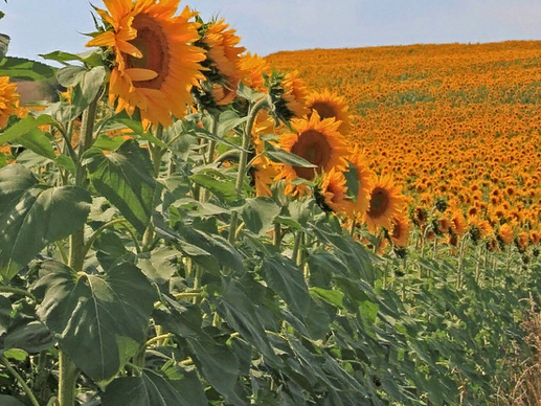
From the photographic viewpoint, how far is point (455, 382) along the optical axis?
210 inches

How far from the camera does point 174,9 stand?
2181 millimetres

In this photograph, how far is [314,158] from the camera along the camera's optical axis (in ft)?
12.0

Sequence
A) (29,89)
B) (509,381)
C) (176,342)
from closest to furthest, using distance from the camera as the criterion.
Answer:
(176,342) < (509,381) < (29,89)

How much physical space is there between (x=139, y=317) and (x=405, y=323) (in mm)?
2955

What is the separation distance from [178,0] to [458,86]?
33113 millimetres

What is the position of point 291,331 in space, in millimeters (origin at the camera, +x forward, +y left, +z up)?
(3892, -69, -439)

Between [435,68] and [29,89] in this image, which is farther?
[435,68]

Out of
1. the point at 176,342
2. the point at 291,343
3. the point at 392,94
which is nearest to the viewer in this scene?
the point at 176,342

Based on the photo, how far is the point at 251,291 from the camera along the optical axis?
2955mm

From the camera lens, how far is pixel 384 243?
6.51 m

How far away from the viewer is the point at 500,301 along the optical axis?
6.73 metres

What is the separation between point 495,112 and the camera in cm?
2534

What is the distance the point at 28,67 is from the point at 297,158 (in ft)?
2.28

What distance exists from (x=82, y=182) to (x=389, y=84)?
33627mm

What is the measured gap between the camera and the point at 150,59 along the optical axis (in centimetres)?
215

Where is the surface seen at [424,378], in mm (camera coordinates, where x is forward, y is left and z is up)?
(5001, -662, -759)

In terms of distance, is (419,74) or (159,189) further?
(419,74)

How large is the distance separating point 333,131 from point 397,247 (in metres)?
2.72

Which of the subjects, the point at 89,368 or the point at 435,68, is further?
the point at 435,68

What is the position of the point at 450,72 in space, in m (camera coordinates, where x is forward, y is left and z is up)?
(38.28, -6.05, 4.42)

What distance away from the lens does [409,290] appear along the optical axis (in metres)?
5.90

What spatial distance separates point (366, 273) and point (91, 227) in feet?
4.90
